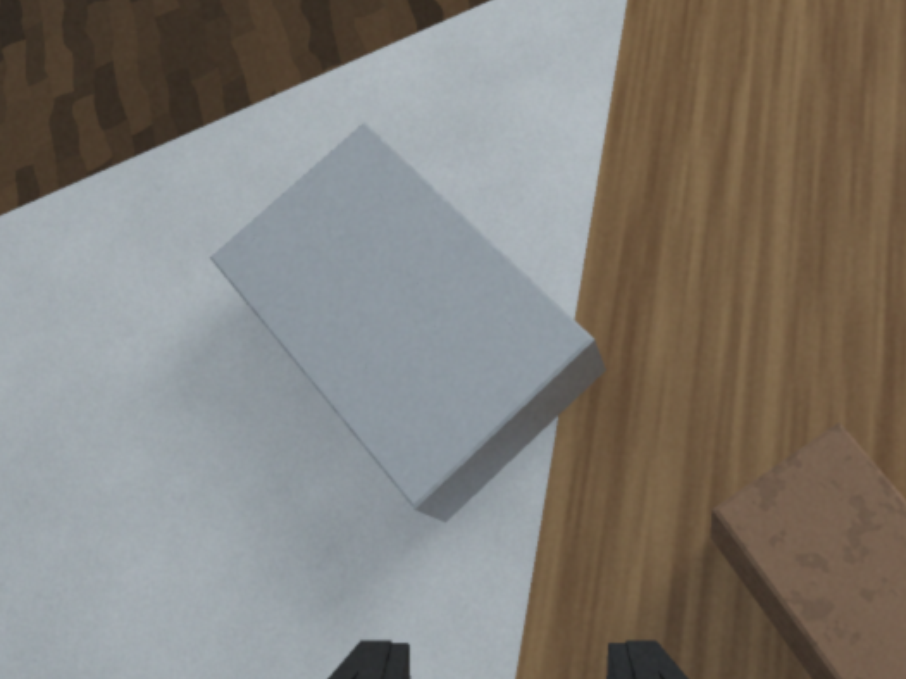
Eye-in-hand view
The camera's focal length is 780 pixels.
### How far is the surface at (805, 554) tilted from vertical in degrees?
90 deg

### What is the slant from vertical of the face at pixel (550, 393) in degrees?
1 deg

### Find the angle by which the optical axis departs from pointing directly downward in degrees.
27 deg

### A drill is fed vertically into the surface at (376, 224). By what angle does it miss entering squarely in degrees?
0 deg

